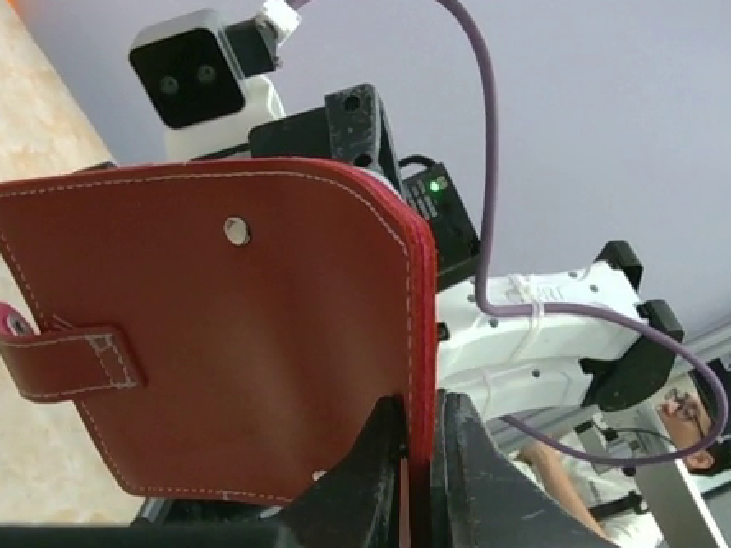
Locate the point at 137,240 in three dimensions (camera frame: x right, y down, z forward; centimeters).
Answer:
(-5.6, -0.8, 18.2)

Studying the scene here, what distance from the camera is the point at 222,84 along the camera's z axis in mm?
326

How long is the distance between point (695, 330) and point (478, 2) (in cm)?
47.7

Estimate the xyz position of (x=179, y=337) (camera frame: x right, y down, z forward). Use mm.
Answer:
(-49, 17, 195)

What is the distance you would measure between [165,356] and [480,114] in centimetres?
63.0

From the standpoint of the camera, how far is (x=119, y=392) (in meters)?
0.21

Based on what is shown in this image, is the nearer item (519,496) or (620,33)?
(519,496)

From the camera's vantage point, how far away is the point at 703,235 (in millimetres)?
811

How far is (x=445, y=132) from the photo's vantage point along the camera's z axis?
0.78m

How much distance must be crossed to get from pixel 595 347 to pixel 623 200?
340 mm

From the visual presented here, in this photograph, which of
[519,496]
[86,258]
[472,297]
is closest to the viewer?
[519,496]

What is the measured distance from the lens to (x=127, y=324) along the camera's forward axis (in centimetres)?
19.8

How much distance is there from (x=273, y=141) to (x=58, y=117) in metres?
0.46

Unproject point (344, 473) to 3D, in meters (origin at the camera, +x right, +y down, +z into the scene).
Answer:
(-0.003, 0.030, 0.104)

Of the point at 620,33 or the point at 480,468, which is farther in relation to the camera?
the point at 620,33

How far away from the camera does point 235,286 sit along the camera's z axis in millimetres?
177

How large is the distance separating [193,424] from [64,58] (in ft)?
2.24

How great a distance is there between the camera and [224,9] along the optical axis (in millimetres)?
757

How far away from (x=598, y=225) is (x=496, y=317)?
0.40m

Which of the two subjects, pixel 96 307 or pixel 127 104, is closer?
pixel 96 307

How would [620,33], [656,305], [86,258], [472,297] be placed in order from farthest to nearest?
1. [620,33]
2. [656,305]
3. [472,297]
4. [86,258]

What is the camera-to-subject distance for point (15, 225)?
7.47 inches

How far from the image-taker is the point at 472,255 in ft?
1.24
